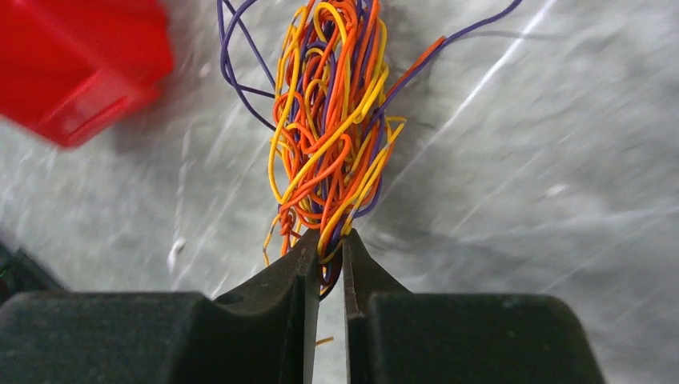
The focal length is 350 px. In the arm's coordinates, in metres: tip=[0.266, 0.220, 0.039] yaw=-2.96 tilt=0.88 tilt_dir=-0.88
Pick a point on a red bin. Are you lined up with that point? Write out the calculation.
Red bin: at (86, 55)
Where the gripper would land, going straight down: (364, 221)
Gap right in the picture: about -0.133 m
Gap up in the picture: about 0.084 m
Picture right, in the arm's axes = (cos(yaw), sin(yaw)) = (cos(-2.96), sin(-2.96)) = (-0.984, -0.181)
Picture up, in the arm's axes = (-sin(yaw), cos(yaw)) = (0.181, -0.984)
Move = gap right * picture right + gap up * picture up = -0.133 * (-0.984, -0.181) + 0.084 * (0.181, -0.984) = (0.146, -0.059) m
Target = tip + move = (0.266, 0.220) + (0.146, -0.059) = (0.412, 0.161) m
Distance to move = sqrt(0.146^2 + (-0.059)^2) = 0.157 m
Lined up (within 0.02 m)? 0.157 >= 0.02, so no
